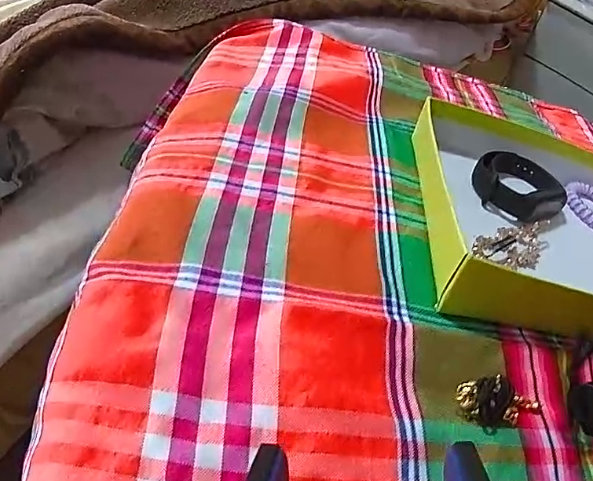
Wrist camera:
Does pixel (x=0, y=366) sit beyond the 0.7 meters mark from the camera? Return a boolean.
false
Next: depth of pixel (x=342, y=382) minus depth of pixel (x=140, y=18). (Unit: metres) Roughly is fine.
-0.26
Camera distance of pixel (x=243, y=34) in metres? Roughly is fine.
0.39
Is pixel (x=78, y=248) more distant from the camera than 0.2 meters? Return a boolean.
true
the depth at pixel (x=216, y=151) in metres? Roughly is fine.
0.25
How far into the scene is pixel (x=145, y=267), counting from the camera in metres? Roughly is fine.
0.19
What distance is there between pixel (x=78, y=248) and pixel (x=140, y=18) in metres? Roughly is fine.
0.23
